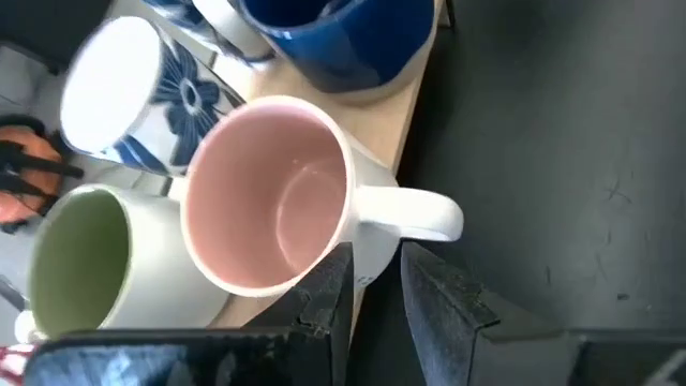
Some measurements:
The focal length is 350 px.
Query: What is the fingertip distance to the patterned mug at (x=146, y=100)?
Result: 14.8 centimeters
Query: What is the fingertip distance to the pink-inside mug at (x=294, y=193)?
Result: 12.0 centimeters
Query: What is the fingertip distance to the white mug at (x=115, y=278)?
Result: 23.3 centimeters
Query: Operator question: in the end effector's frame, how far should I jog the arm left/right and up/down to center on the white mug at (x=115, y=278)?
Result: left by 18.0 centimeters and down by 8.8 centimeters
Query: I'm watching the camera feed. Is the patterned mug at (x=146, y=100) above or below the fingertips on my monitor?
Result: above
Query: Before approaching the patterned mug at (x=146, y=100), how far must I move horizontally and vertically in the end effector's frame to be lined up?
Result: left by 11.3 centimeters and up by 4.1 centimeters
